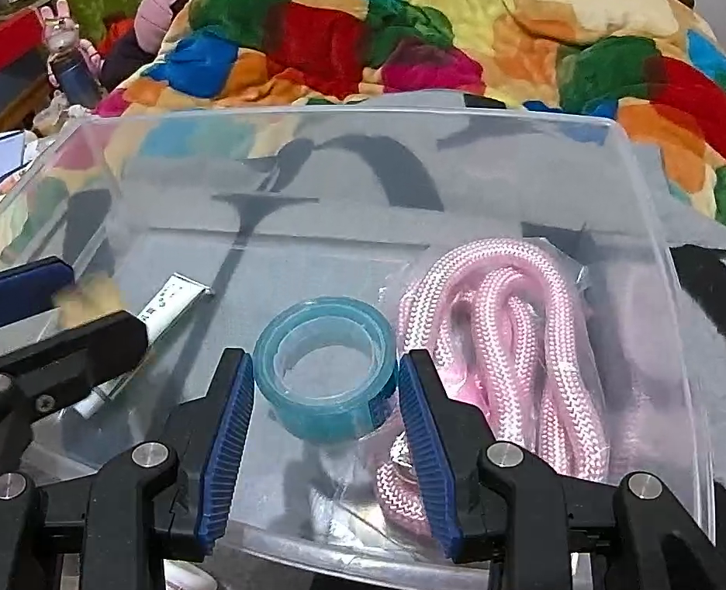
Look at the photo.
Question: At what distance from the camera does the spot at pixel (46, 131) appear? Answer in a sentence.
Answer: The distance from the camera to the spot at pixel (46, 131) is 83.2 centimeters.

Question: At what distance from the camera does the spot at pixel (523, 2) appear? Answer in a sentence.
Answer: The distance from the camera to the spot at pixel (523, 2) is 58.0 centimeters.

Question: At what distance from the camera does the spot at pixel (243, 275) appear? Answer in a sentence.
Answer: The distance from the camera to the spot at pixel (243, 275) is 22.9 centimeters.

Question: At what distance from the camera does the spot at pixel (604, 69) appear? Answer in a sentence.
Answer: The distance from the camera to the spot at pixel (604, 69) is 50.5 centimeters.

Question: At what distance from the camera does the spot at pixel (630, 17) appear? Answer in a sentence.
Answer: The distance from the camera to the spot at pixel (630, 17) is 51.5 centimeters.

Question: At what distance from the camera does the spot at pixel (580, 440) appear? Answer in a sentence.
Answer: The distance from the camera to the spot at pixel (580, 440) is 13.5 centimeters.

